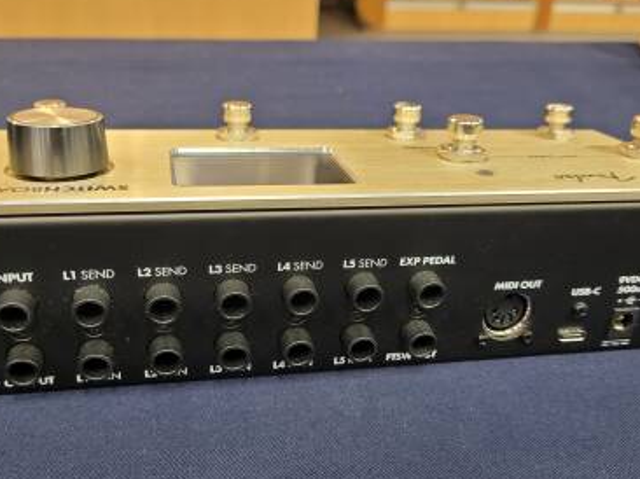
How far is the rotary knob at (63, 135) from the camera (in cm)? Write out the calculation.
Edge pixels: (7, 139), (106, 139)
Actual span ≈ 3.0 cm
Span in pixels = 106 − 7 = 99 px
Focal length ≈ 680 px
Distance = focal length × actual span / span in pixels = 680 × 3.0 / 99 = 20.6 cm
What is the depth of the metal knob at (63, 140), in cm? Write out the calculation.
Edge pixels: (7, 140), (107, 140)
Actual span ≈ 3.0 cm
Span in pixels = 107 − 7 = 100 px
Distance = focal length × actual span / span in pixels = 680 × 3.0 / 100 = 20.4 cm
